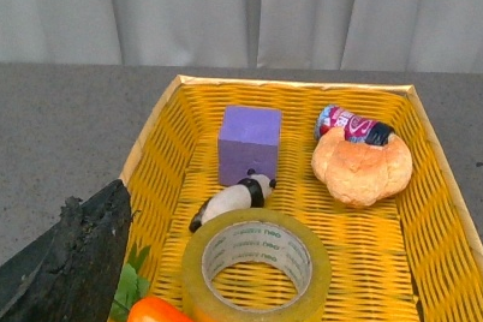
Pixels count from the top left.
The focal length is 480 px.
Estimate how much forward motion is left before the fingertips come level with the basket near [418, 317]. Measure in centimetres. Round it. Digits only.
17
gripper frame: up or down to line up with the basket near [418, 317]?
down
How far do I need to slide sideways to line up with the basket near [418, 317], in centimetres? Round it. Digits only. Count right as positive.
10
